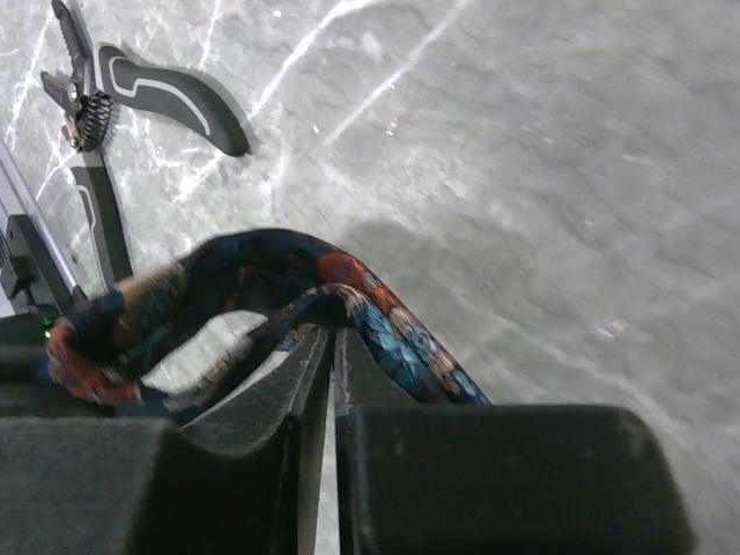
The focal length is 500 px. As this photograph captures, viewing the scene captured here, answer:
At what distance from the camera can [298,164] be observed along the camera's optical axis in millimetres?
163

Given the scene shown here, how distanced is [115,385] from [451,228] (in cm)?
8.7

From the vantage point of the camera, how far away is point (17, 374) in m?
0.094

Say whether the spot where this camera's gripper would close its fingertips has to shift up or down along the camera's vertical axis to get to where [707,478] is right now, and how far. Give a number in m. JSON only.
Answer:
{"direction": "down", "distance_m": 0.023}

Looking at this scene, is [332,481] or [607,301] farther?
[332,481]

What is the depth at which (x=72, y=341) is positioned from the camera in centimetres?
10.0

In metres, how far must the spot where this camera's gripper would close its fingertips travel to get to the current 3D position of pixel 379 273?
0.023

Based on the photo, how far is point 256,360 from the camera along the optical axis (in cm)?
12.8

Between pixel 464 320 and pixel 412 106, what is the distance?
0.192 feet

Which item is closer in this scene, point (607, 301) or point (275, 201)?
point (607, 301)

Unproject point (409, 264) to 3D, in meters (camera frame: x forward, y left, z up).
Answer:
(0.142, -0.011, 0.004)

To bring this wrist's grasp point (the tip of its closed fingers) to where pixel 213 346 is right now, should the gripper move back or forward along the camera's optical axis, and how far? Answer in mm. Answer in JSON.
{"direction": "forward", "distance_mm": 62}

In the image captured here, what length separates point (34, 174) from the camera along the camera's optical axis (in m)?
0.316

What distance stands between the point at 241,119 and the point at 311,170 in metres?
0.039

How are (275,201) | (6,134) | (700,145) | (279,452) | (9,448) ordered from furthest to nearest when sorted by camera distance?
(6,134) → (275,201) → (700,145) → (279,452) → (9,448)

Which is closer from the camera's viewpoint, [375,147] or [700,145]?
[700,145]

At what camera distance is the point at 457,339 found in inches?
5.36

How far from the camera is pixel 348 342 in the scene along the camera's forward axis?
12.7 centimetres

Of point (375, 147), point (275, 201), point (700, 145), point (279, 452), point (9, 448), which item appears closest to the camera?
point (9, 448)

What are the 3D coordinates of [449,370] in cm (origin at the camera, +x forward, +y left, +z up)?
(13.5, -2.1, -2.5)

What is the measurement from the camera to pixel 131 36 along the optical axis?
0.707ft

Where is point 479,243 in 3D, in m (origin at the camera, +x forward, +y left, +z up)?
(0.128, -0.027, 0.009)

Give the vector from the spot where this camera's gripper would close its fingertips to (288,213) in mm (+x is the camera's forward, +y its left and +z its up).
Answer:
(21, 17, 40)

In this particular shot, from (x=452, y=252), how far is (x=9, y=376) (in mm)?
103

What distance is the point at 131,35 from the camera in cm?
21.5

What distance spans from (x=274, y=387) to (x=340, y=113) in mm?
89

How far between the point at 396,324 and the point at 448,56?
2.80 inches
